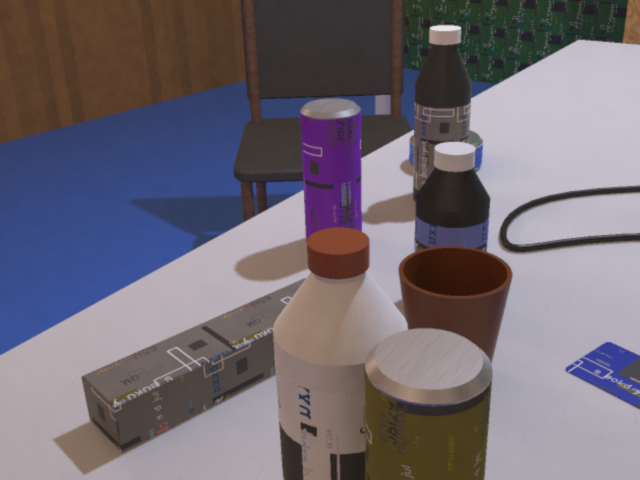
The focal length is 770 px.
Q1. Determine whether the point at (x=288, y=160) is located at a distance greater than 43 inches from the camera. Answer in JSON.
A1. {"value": true}

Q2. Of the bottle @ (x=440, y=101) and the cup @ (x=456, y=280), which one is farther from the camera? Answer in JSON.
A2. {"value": "bottle"}

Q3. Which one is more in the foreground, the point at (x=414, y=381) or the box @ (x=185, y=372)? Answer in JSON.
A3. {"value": "point at (x=414, y=381)"}

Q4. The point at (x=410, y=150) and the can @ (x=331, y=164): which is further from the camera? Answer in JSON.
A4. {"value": "point at (x=410, y=150)"}

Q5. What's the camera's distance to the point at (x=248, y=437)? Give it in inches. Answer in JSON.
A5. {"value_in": 19.0}

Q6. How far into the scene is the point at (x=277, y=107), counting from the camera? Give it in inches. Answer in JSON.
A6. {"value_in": 153.5}

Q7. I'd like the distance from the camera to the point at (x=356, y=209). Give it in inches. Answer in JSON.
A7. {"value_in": 27.6}

